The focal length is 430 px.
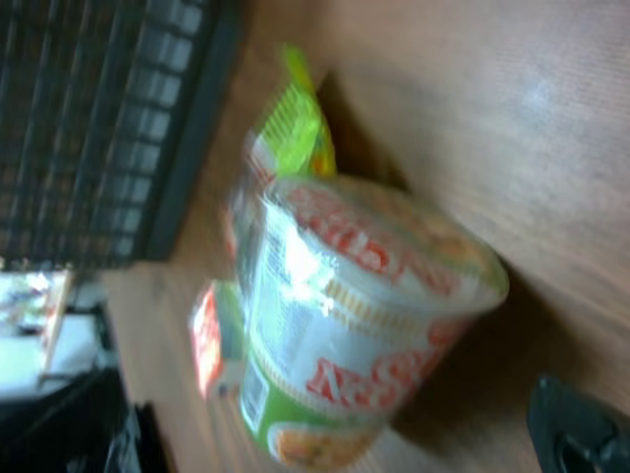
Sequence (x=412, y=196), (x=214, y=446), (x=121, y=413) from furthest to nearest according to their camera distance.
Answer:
(x=214, y=446) → (x=412, y=196) → (x=121, y=413)

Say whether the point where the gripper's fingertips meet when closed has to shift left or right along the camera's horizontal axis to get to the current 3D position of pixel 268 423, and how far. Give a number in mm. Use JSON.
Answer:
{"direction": "left", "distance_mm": 20}

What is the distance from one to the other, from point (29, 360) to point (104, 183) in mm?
2600

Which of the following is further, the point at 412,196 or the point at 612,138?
the point at 412,196

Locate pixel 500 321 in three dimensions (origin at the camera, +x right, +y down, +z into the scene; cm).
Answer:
(7.5, 3.4, 17.0)

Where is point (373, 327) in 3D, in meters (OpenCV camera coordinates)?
(0.018, 0.028, 0.133)

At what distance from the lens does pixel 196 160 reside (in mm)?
464

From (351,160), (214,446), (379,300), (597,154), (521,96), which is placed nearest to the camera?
(379,300)

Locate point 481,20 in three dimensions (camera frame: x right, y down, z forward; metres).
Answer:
(0.078, -0.101, 0.196)

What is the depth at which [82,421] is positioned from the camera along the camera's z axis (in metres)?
0.081

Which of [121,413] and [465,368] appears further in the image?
[465,368]

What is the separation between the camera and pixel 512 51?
7.14 inches

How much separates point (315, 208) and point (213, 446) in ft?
0.958

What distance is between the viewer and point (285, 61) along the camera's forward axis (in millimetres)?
338

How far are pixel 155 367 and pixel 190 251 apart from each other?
15.4 centimetres

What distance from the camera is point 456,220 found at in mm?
193

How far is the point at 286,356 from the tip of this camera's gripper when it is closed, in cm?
6.0

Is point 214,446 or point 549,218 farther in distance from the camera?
point 214,446

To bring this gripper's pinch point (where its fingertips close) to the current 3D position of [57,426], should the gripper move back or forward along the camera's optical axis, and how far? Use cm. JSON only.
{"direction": "back", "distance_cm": 2.1}

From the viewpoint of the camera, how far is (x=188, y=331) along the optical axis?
0.427m

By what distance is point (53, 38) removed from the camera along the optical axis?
0.347 m

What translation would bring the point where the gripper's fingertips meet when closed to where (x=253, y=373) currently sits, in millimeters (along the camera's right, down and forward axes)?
(-27, 21, 79)

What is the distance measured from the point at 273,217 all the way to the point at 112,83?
0.322 meters

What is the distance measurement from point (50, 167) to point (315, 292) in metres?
0.361

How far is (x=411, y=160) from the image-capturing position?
220mm

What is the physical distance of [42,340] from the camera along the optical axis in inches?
82.50

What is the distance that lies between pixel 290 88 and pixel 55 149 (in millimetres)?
247
